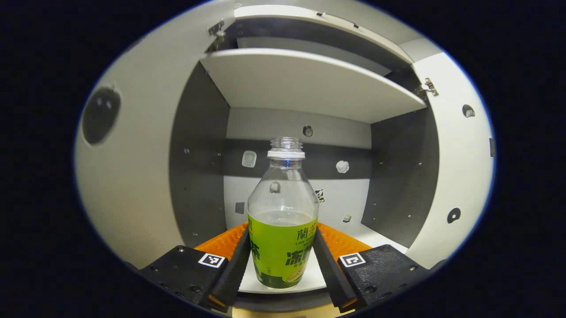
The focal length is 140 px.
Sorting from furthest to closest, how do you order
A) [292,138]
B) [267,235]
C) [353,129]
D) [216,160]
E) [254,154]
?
[353,129] → [254,154] → [216,160] → [292,138] → [267,235]

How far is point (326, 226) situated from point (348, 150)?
33.1cm

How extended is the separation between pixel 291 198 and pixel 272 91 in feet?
0.847

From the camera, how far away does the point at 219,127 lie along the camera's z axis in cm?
28.7

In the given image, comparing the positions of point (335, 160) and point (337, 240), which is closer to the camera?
point (337, 240)

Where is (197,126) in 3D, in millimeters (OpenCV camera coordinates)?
(-126, -59, 177)

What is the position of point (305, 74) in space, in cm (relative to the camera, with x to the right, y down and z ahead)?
(3.8, -16.7, 19.5)

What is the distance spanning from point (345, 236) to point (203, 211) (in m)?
0.222

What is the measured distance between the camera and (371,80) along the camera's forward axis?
0.569 feet

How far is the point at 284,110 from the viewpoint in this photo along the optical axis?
362 millimetres

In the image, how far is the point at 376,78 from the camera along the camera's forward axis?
0.162 meters

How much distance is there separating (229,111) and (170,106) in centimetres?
26.8

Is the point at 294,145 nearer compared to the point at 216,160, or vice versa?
the point at 294,145

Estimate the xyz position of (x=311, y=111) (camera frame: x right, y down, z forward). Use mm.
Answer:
(81, -159, 372)

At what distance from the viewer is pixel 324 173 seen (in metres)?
0.381

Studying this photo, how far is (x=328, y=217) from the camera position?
0.391 meters

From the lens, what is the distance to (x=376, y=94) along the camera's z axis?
0.217 m

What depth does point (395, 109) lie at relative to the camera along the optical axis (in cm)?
25.8

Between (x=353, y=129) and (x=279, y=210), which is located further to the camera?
(x=353, y=129)

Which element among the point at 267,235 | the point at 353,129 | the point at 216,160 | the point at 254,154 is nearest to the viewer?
the point at 267,235

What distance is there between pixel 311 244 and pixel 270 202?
6.3 cm

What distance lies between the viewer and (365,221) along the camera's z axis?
1.304 feet

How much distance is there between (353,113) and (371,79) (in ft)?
0.618
